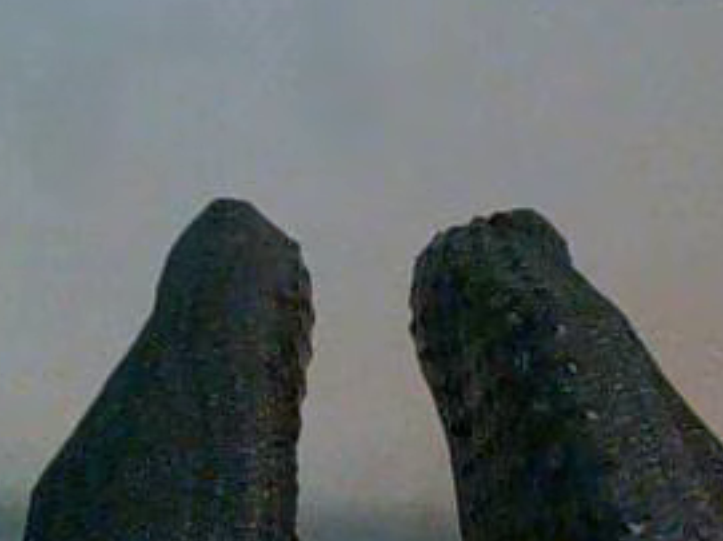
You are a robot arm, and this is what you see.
(1) Compute the depth of the spot at [641, 377] in camera coordinates.
Solution: 0.075 metres
(2) Measured from the camera, is the spot at [174, 273] farther than the spot at [54, 41]?
Solution: nope
(3) Tell me which of the spot at [494, 430] and the spot at [113, 3] sits nearer to the lens.
Solution: the spot at [494, 430]
(4) What's the camera's distance to the spot at [212, 334]?
Solution: 0.076 metres
(5) How far from the camera would you say the spot at [156, 417] is?
Solution: 0.069 metres
